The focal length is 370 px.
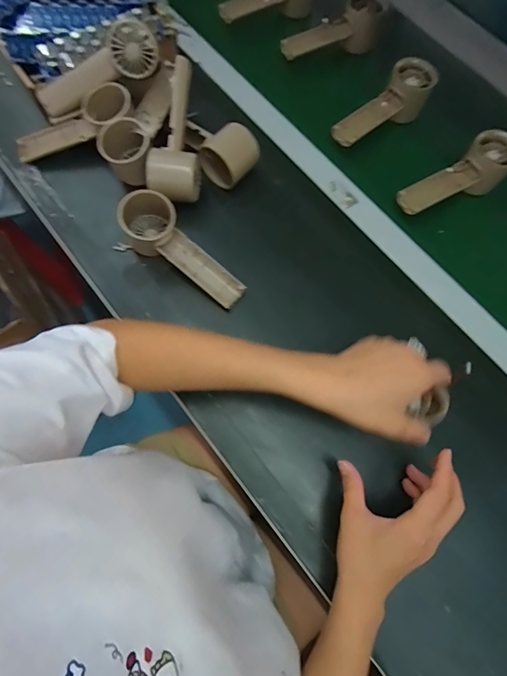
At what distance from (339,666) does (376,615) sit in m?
0.048

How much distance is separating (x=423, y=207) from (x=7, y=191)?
2.624 ft

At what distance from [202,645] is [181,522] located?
0.069 metres

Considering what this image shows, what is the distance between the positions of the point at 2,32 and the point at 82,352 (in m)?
0.449

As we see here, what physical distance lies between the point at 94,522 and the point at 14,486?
45mm

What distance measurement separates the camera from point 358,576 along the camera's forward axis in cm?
31.0

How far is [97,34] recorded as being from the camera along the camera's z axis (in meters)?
0.473

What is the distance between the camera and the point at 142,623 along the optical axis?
183 millimetres

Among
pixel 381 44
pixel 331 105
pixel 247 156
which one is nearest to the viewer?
pixel 247 156

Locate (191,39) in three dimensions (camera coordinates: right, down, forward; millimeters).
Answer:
(-94, -449, 559)

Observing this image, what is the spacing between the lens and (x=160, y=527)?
0.236 meters

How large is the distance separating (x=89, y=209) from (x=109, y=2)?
10.79 inches

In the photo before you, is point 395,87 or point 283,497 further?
point 395,87

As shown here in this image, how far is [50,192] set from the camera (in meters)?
0.470

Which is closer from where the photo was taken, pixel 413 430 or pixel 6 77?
pixel 413 430

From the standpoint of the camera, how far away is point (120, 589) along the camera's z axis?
183 mm

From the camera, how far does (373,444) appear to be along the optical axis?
0.393m

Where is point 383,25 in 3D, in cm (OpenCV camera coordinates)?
(19.3, -46.5, 55.3)

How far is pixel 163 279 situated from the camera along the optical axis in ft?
1.425

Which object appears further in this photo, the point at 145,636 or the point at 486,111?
the point at 486,111

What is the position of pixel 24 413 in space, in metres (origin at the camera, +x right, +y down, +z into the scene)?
(-0.134, 0.044, 0.217)

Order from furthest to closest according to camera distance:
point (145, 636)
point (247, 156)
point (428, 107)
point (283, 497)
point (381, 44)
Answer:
point (381, 44)
point (428, 107)
point (247, 156)
point (283, 497)
point (145, 636)

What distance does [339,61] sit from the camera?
591 millimetres
